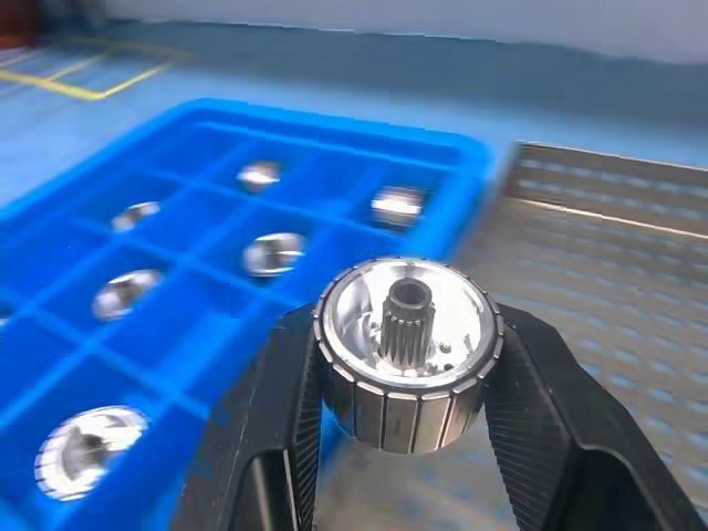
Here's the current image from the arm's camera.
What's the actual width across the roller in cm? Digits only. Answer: 3.1
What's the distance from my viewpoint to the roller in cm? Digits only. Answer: 7.7
